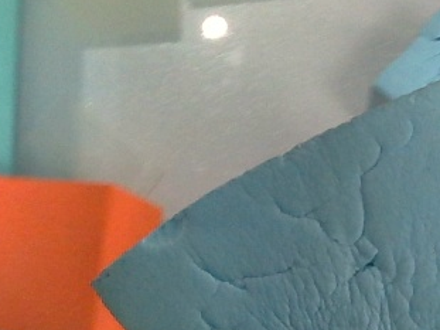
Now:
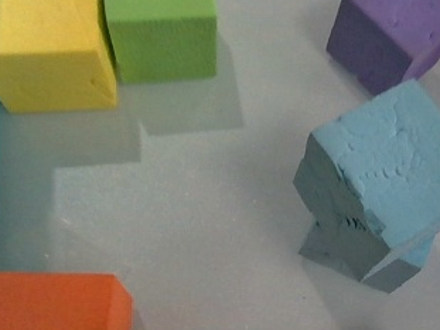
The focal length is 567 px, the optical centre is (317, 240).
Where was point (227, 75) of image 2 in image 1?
out of view
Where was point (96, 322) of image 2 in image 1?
[89, 242]
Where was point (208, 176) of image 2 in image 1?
[261, 60]
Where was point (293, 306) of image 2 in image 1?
hidden
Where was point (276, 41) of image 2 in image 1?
out of view
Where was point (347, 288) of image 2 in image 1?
hidden
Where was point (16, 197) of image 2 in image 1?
[41, 84]
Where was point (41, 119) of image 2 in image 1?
out of view
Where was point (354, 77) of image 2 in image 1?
out of view
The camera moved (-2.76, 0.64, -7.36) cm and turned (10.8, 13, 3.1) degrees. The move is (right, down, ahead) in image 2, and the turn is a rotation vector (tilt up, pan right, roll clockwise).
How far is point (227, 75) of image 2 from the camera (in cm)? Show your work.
Same point in image 1: out of view, so can't triangulate
Depth ≈ 37.6 cm
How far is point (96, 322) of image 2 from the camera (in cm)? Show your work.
Same point in image 1: (89, 242)
Lens distortion: small
Corrected for the turn = (89, 242) rotated by (-10.8, -13, -3.1) degrees = (-83, 377)
Parallax in x = -83 − 96 = -179 px
Pixels from centre = -83 − 317 = -400 px
Depth = (focal length × move right − pixels from centre × move ahead) / parallax = (567 × (-2.76) − (-400) × (-7.36)) / (-179) = (-1564.92 − 2944) / (-179) = -4508.92 / (-179) = 25.2 cm
